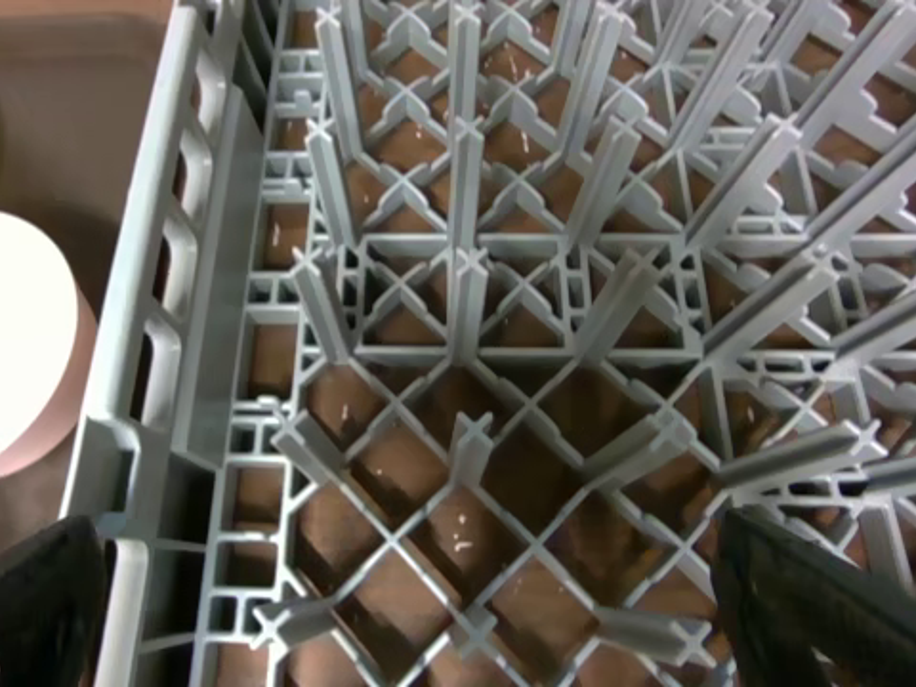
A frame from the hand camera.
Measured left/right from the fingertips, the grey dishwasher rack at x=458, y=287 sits 2.0 cm to the right.
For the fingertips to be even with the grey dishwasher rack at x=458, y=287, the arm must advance 12.2 cm.
